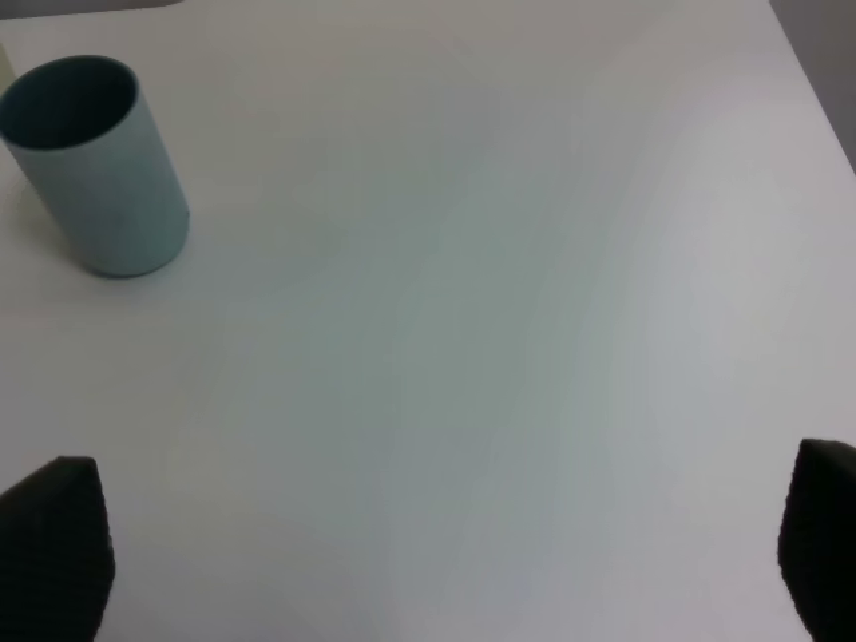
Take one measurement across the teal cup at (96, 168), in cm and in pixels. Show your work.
Real span ≈ 6.4 cm
Edges: (37, 193), (162, 141)
Apparent span = √((162 − 37)² + (193 − 141)²) = 135 px
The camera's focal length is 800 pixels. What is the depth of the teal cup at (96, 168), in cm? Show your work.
Depth = focal length × real span ÷ apparent span = 800 × 6.4 ÷ 135 = 37.9 cm
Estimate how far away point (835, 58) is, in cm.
60.5
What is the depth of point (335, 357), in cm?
40.5
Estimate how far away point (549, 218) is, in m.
0.456
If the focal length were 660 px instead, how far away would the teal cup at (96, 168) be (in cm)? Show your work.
Depth = focal length × real span ÷ apparent span = 660 × 6.4 ÷ 135 = 31.3 cm
